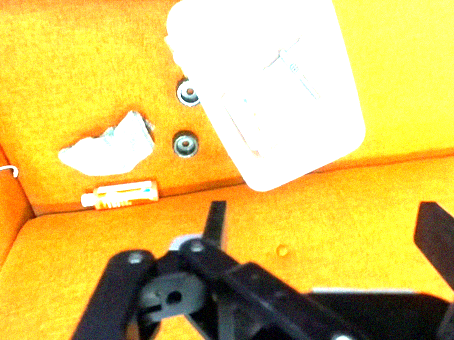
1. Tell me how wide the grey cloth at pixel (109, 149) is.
around 4.0 inches
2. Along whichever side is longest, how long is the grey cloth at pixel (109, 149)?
around 7.6 inches
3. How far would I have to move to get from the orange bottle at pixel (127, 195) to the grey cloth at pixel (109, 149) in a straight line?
around 4.8 inches
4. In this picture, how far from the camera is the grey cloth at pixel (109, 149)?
around 30.7 inches
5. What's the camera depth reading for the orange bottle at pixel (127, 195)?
around 32.8 inches
